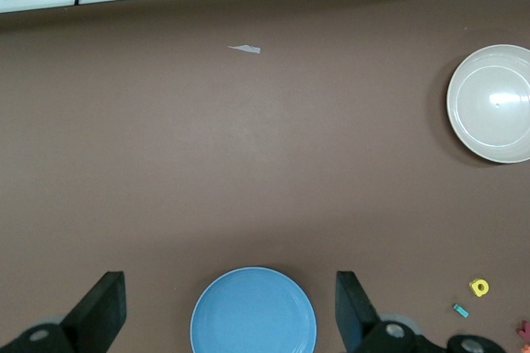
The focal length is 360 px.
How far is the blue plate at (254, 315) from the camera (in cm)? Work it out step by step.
Physical size ≈ 19.0 cm
Edge pixels: (193, 313), (314, 313)
Apparent size = 314 − 193 = 121 px
Depth = focal length × physical size / apparent size = 360 × 19.0 / 121 = 56.5 cm
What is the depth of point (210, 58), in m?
0.602
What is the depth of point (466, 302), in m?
0.582
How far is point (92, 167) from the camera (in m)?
0.589
